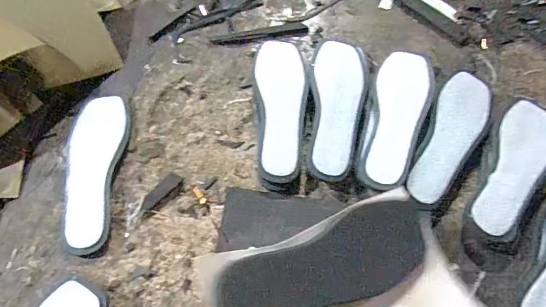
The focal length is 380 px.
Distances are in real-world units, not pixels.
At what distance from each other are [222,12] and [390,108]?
0.362m

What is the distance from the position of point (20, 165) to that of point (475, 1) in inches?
33.41

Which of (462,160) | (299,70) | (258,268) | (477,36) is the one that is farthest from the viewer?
(477,36)

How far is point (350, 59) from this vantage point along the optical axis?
24.65 inches

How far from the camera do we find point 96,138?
0.582 metres

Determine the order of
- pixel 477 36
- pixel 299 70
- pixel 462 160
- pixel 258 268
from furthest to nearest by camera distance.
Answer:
pixel 477 36, pixel 299 70, pixel 462 160, pixel 258 268

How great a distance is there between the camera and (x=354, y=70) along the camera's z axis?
0.616 m

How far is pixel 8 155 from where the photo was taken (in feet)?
2.006

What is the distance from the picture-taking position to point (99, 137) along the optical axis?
1.910ft

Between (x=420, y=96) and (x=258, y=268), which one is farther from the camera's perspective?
(x=420, y=96)

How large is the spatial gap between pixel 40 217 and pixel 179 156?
22.0 cm

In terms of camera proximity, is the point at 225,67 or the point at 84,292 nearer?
the point at 84,292

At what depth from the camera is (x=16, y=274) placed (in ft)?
1.724

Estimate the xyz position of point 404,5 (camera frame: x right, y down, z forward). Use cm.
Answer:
(24.7, -28.0, 71.5)

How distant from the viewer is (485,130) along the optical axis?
57.0 centimetres

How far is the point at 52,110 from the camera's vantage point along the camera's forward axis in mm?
637

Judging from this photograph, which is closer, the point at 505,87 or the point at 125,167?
the point at 125,167

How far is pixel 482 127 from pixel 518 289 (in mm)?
229

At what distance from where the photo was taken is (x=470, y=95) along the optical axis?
23.29 inches

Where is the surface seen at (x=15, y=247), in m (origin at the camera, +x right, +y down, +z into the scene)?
(-0.372, 0.136, 0.548)

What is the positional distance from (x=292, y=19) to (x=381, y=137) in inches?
11.70

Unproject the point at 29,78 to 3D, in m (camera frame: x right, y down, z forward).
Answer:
(-0.395, -0.122, 0.614)

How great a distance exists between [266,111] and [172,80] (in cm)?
18.5
